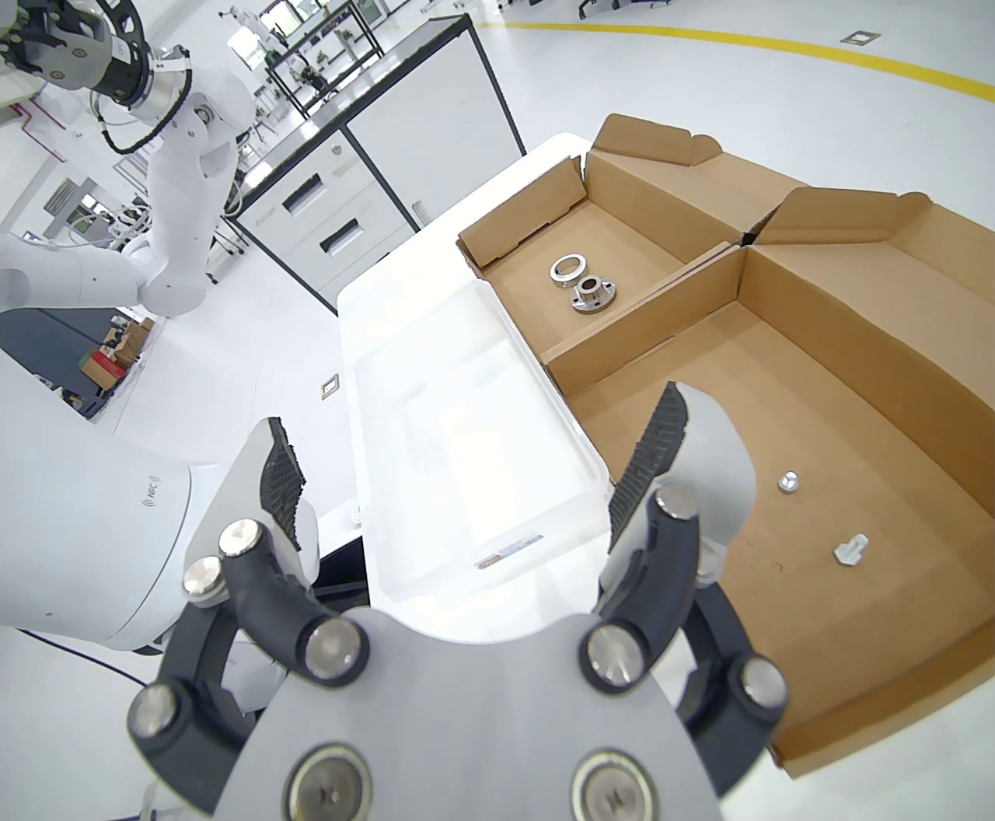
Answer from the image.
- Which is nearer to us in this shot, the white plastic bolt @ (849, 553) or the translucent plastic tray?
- the white plastic bolt
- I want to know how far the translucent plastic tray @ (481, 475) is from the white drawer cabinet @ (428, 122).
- approx. 92.2 cm
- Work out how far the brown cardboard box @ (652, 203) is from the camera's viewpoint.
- approx. 44.3 cm
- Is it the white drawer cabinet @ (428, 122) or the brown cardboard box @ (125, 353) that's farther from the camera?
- the brown cardboard box
